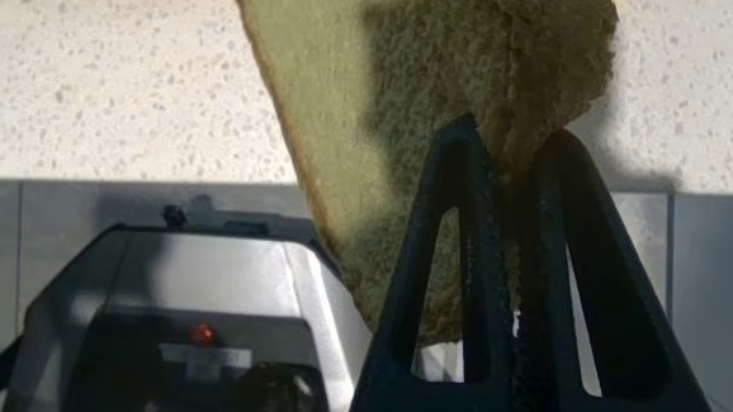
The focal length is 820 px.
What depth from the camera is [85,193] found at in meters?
1.260

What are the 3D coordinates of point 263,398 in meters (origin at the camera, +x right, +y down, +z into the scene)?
(-0.118, 0.224, 0.976)

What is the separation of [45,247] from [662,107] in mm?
1100

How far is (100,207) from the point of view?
1.256 meters

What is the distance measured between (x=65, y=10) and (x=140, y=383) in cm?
68.6

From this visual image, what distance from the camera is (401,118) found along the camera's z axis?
15.4 centimetres

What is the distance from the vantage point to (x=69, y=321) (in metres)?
1.009

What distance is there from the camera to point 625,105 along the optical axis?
35.9 centimetres

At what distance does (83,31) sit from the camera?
38.3 cm

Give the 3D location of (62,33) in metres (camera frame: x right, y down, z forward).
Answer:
(-0.138, -0.079, 0.384)

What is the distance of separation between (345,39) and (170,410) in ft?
2.910

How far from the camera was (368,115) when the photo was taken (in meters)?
0.167

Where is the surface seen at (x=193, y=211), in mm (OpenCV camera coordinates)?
(-250, 7, 1221)

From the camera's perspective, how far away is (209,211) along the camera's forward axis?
1212 mm

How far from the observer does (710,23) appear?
13.97 inches
